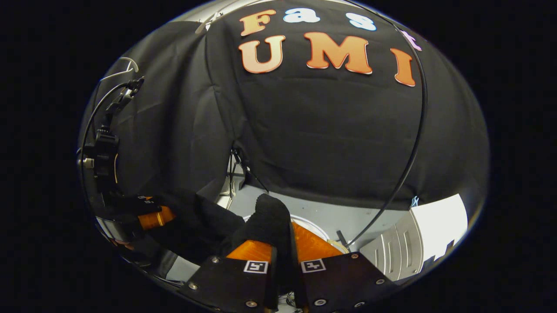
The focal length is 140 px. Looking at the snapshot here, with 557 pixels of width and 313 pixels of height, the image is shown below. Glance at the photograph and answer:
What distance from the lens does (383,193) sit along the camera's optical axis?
78.2cm

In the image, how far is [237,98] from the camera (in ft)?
2.870

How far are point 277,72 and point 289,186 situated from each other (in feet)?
3.052

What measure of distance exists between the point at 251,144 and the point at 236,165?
0.223m

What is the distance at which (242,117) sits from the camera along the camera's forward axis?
93.6 centimetres

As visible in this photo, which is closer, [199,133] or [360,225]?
[360,225]

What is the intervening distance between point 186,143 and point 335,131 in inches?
38.13

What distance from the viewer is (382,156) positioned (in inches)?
27.06

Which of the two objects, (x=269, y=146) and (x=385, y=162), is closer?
(x=385, y=162)

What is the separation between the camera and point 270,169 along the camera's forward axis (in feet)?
3.375

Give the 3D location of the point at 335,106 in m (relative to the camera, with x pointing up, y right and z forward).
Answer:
(0.336, 0.312, 0.674)

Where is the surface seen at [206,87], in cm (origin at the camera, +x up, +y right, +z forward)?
(59.7, -53.1, 77.6)

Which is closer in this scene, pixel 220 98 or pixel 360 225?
pixel 360 225

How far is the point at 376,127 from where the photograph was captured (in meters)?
0.632

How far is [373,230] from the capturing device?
0.651 metres

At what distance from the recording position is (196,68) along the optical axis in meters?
0.661

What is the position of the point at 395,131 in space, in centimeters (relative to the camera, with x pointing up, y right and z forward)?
(18.5, 67.8, 58.9)

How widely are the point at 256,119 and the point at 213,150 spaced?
400 mm

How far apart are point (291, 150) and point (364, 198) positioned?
68.6cm

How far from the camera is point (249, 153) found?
1051mm

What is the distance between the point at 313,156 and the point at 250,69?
0.786 metres
